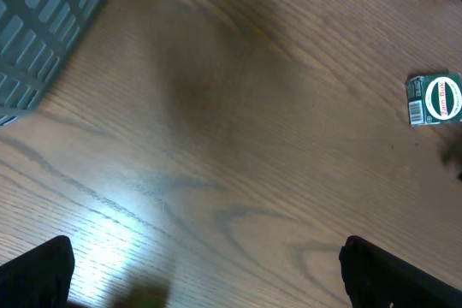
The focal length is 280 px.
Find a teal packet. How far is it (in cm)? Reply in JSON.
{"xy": [434, 91], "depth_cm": 35.6}
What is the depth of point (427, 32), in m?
0.383
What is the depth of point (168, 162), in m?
0.332
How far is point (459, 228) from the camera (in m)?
0.394
